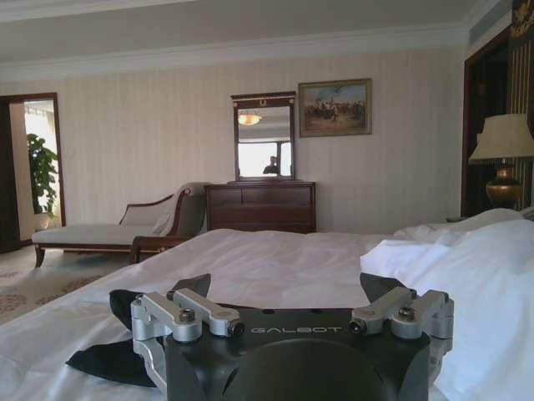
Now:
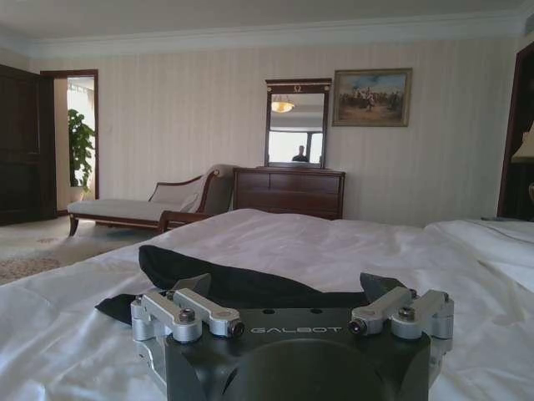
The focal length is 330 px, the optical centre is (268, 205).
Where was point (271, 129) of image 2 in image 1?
[240, 142]
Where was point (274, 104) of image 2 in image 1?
[241, 117]
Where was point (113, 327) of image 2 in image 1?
[86, 384]
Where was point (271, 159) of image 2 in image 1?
[242, 174]
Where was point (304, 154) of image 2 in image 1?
[275, 165]
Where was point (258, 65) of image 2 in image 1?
[222, 81]
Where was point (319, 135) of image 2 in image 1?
[288, 145]
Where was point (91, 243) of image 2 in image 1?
[60, 273]
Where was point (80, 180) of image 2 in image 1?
[44, 207]
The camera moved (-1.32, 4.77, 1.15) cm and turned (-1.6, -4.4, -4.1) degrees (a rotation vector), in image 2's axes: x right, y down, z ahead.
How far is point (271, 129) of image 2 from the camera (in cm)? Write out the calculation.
Match in image 1: (240, 142)
Lens distortion: small
Without the rotation = (240, 142) rotated by (1.6, 4.4, 4.1) degrees = (270, 132)
Disparity in y = 132 - 129 = 3 px, too small to triangulate
Estimated depth ≈ 381.4 cm
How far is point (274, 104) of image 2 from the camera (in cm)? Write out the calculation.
Match in image 1: (241, 117)
Lens distortion: small
Without the rotation = (241, 117) rotated by (1.6, 4.4, 4.1) degrees = (273, 106)
Disparity in y = 106 - 104 = 2 px, too small to triangulate
Estimated depth ≈ 377.4 cm
